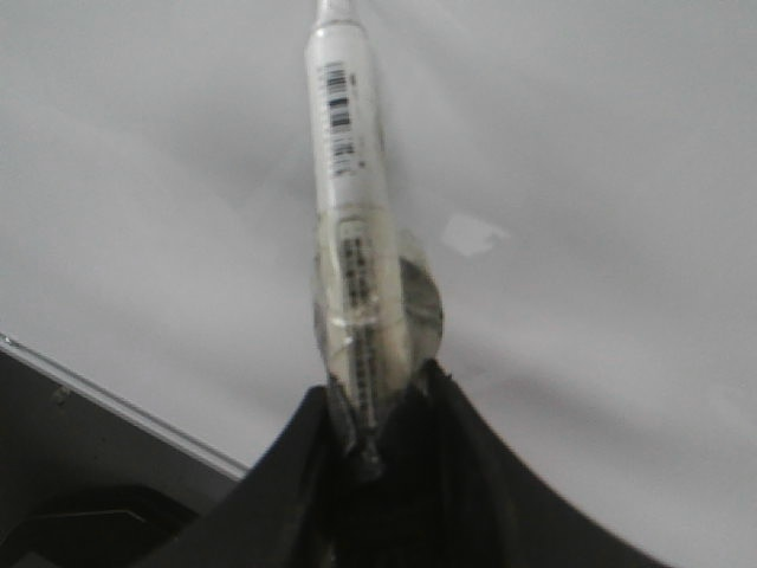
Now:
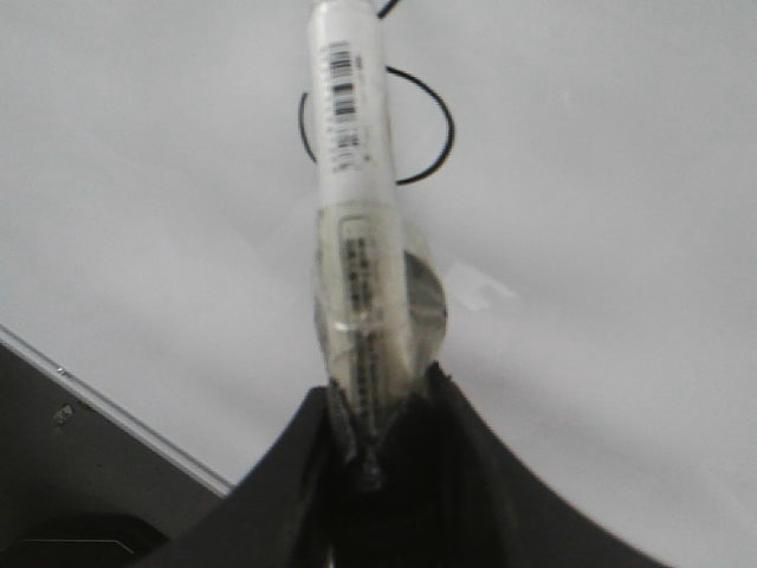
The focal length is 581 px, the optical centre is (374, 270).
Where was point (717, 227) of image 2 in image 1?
[695, 61]
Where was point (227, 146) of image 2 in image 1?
[112, 45]
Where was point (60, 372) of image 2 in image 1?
[10, 342]
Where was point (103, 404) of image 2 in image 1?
[58, 371]
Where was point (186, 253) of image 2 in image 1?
[99, 189]
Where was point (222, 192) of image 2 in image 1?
[120, 106]
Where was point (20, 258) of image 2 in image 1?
out of view
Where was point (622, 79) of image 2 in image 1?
out of view
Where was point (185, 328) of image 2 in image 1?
[118, 277]
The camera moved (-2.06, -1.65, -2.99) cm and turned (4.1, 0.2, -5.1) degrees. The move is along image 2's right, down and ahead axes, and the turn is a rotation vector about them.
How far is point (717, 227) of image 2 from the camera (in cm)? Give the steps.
In image 1: (695, 61)
Lens distortion: small
Corrected for the turn = (695, 61) rotated by (-4.1, -0.2, 5.1) degrees = (701, 135)
Parallax in y = 135 - 227 = -92 px
Pixels from centre = 135 - 270 = -135 px
Depth = (focal length * move down - pixels from centre * move ahead) / parallax = (581 * (-1.65) - (-135) * (-2.99)) / (-92) = (-958.65 - 403.65) / (-92) = -1362.3 / (-92) = 14.8 cm
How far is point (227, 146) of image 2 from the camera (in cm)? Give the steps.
In image 1: (112, 45)
Lens distortion: small
Corrected for the turn = (112, 45) rotated by (-4.1, -0.2, 5.1) degrees = (135, 70)
Parallax in x = 135 - 227 = -92 px
Pixels from centre = 135 - 374 = -239 px
Depth = (focal length * move right - pixels from centre * move ahead) / parallax = (581 * (-2.06) - (-239) * (-2.99)) / (-92) = (-1196.86 - 714.61) / (-92) = -1911.47 / (-92) = 20.8 cm
